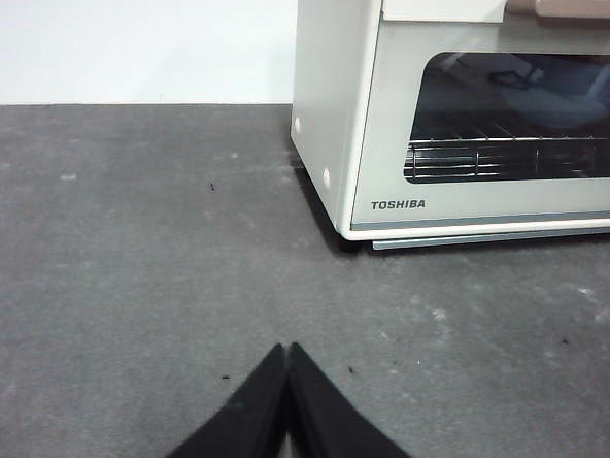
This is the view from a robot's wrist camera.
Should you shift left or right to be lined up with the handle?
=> Right.
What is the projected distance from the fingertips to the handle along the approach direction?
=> ~179 millimeters.
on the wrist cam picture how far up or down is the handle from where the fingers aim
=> Up 101 millimeters.
